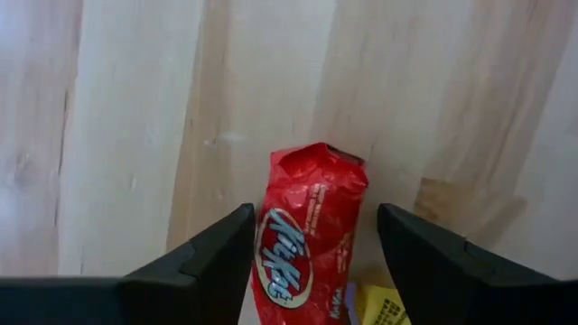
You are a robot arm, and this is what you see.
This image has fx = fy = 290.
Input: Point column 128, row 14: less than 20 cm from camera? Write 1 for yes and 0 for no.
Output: 1
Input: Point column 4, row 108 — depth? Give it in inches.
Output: 4.5
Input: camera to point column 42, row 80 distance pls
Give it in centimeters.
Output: 11.1
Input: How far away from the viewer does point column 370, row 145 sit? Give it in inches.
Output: 4.3
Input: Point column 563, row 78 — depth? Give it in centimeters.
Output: 10.3
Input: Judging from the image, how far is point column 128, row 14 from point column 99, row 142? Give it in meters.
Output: 0.049
